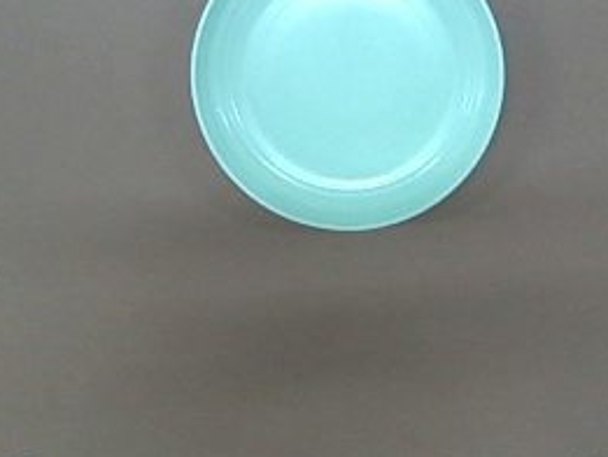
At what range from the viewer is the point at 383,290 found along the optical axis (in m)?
0.622

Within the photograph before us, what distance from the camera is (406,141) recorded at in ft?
1.930

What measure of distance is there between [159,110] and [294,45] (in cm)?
10.0

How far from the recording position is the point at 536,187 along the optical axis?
1.960 feet

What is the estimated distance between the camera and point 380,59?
1.896 feet

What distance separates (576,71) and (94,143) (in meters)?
0.323

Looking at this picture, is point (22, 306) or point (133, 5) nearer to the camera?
point (133, 5)

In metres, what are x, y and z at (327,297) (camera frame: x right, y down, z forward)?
(0.017, 0.046, 0.626)

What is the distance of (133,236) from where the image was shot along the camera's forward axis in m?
0.624

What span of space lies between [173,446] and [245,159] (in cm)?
21.7

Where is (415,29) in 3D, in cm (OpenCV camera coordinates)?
(7.2, -12.9, 57.1)

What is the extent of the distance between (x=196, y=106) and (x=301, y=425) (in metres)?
0.238

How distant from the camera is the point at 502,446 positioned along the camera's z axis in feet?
2.118

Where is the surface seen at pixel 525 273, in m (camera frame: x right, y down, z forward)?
(0.151, 0.031, 0.613)

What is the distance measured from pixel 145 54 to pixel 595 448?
413mm

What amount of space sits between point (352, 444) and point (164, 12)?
1.064 feet

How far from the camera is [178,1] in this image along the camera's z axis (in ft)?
1.909

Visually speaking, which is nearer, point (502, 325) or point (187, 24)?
point (187, 24)

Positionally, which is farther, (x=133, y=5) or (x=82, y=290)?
(x=82, y=290)

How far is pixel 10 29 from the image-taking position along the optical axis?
594 mm

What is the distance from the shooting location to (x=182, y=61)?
59.2cm
